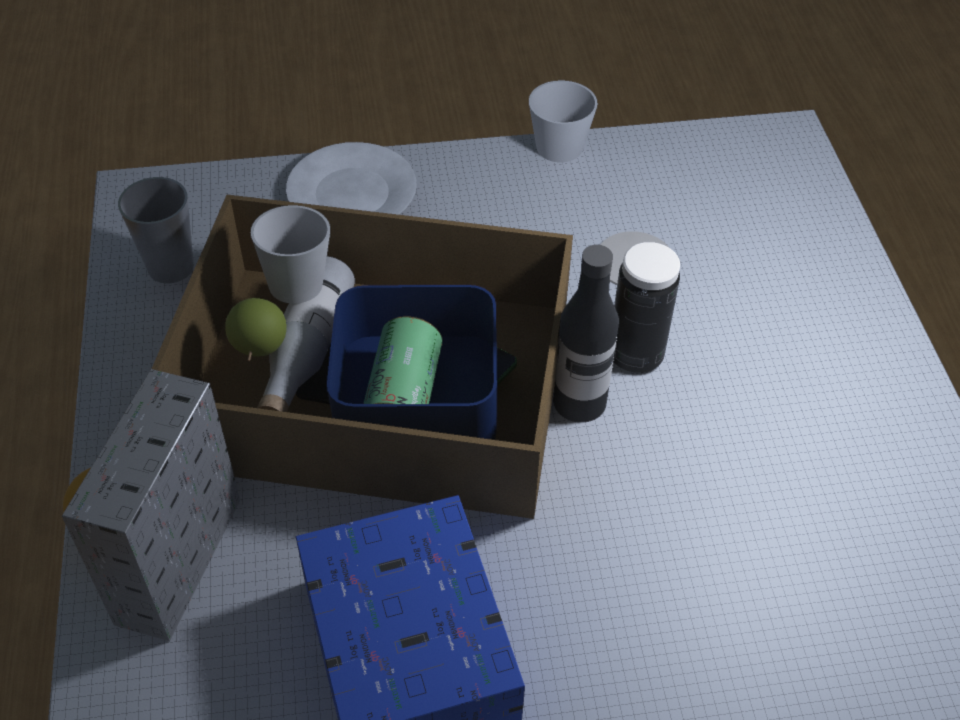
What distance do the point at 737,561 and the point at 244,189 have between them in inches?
31.02

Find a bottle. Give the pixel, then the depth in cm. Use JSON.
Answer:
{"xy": [305, 338], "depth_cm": 128.9}

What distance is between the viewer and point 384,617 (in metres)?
1.072

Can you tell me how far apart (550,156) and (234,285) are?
0.457 m

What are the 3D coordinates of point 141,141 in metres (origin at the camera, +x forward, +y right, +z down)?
(2.970, -0.838, -0.541)

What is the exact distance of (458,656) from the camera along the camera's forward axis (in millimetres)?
1048

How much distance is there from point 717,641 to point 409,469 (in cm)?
34.5

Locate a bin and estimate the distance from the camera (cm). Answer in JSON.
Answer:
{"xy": [455, 364], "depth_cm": 132.9}

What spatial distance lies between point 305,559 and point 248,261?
47.1 cm

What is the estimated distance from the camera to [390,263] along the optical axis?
4.634ft

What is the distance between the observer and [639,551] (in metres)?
1.220

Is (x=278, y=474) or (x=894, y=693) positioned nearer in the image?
(x=894, y=693)

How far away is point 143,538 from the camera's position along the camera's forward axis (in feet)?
3.400

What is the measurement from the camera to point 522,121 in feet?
9.956

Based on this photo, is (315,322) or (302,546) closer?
(302,546)

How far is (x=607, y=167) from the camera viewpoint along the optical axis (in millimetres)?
1593

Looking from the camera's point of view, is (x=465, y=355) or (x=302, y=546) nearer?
(x=302, y=546)

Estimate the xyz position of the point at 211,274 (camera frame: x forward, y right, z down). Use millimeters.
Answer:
(1339, -300, -95)

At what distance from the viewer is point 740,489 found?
4.164 feet
